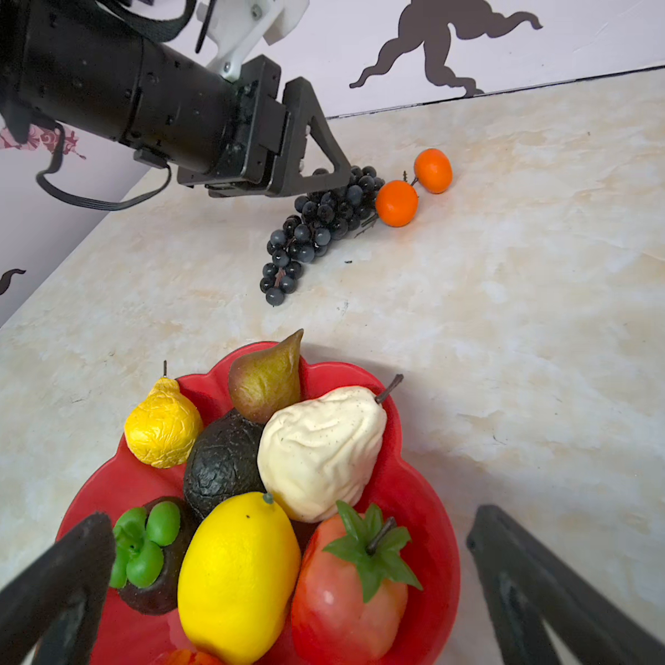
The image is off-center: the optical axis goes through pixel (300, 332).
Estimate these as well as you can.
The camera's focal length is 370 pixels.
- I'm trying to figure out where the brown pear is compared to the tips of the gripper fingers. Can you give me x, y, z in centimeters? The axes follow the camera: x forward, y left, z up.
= (15.5, 2.0, 1.8)
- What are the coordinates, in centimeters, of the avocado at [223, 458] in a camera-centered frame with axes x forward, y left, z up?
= (24.4, 4.6, -8.5)
